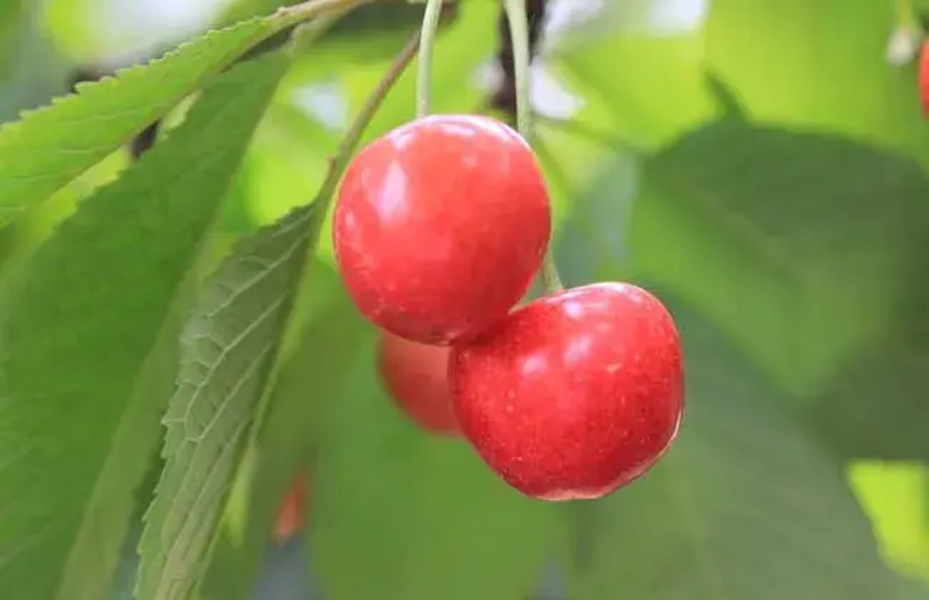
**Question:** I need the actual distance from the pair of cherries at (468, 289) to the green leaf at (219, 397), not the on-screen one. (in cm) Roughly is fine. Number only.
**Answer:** 4

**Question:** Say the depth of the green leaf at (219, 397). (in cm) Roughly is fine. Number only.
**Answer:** 23

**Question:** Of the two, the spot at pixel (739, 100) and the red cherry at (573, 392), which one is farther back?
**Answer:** spot at pixel (739, 100)

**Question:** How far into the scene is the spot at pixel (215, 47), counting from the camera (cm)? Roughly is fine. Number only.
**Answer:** 23

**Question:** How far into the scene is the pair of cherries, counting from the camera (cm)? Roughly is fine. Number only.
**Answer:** 20

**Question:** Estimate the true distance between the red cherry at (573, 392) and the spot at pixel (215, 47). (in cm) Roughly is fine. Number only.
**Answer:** 6

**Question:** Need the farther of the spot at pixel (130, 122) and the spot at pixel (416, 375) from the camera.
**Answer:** spot at pixel (416, 375)

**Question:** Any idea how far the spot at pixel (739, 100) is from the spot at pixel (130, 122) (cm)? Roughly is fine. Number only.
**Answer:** 13

